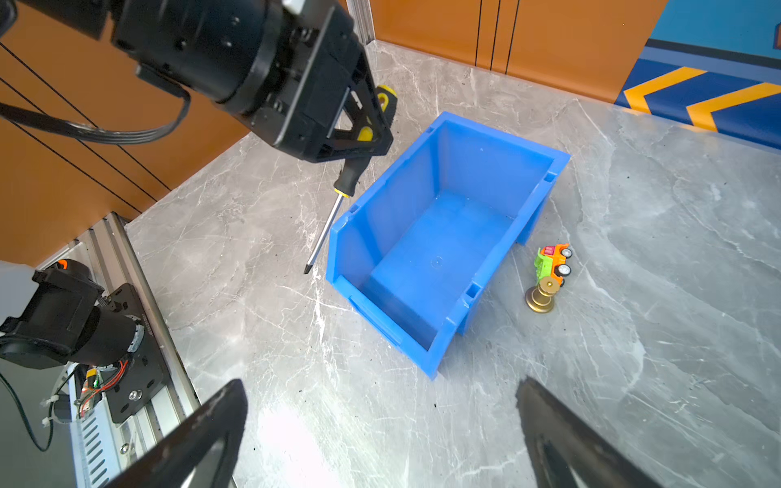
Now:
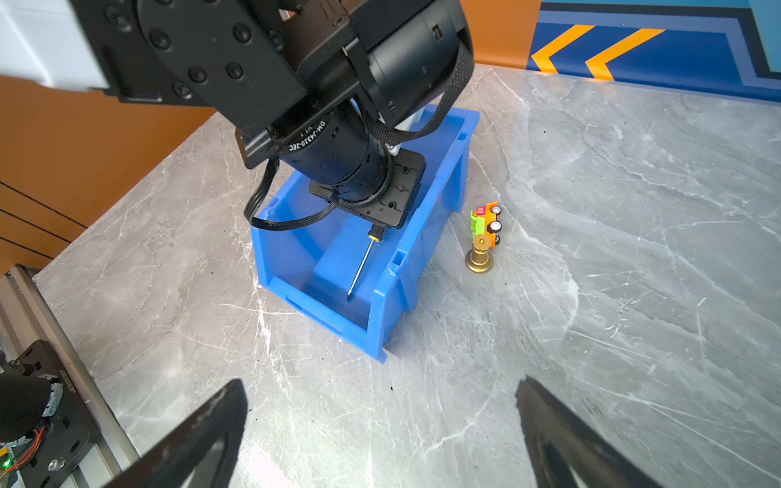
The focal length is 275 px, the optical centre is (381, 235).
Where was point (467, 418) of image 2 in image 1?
[508, 454]
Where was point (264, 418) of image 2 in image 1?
[312, 401]
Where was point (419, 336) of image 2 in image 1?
[468, 361]
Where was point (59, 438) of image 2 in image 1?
[138, 373]
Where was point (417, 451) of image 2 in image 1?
[453, 472]
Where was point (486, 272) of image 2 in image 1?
[545, 313]
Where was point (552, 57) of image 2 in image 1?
[647, 97]
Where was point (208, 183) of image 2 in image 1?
[279, 168]
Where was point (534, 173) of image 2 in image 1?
[610, 220]
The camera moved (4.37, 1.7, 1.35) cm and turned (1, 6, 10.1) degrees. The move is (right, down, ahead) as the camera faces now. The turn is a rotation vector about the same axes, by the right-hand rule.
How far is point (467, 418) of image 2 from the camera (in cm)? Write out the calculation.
In image 1: (508, 454)
Lens distortion: small, but non-square pixels can throw off triangulation
Depth: about 24.6 cm
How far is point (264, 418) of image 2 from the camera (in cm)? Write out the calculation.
In image 1: (312, 401)
Lens distortion: small, but non-square pixels can throw off triangulation
Depth: about 27.9 cm
